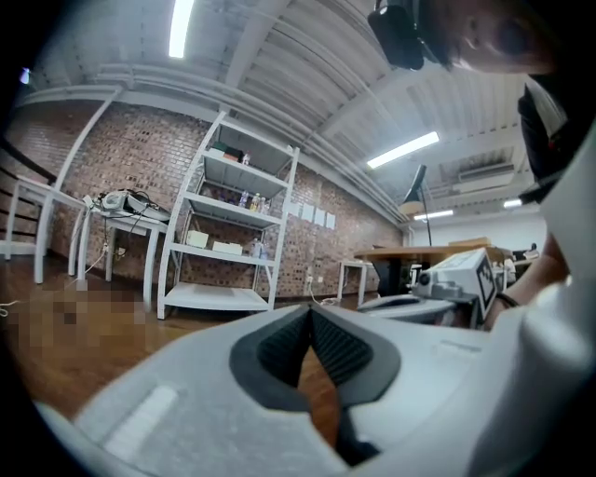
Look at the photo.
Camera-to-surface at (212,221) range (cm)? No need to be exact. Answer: 146 cm
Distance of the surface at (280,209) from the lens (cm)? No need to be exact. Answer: 197 cm
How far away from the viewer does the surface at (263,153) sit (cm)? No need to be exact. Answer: 147 cm
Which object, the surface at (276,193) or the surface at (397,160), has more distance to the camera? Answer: the surface at (397,160)
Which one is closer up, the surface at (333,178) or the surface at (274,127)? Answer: the surface at (274,127)
